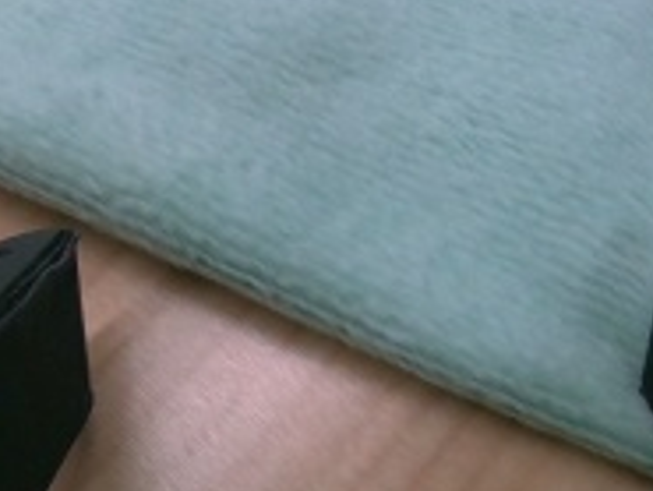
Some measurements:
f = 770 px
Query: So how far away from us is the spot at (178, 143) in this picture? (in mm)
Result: approximately 102mm
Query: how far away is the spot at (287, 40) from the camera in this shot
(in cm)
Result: approximately 11.3cm
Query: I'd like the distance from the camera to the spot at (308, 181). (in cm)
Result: approximately 10.1cm
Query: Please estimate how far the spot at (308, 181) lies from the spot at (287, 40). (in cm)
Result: approximately 2.5cm
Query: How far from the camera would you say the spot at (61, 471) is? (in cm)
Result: approximately 10.0cm
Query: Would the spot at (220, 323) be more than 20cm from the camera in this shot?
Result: nope
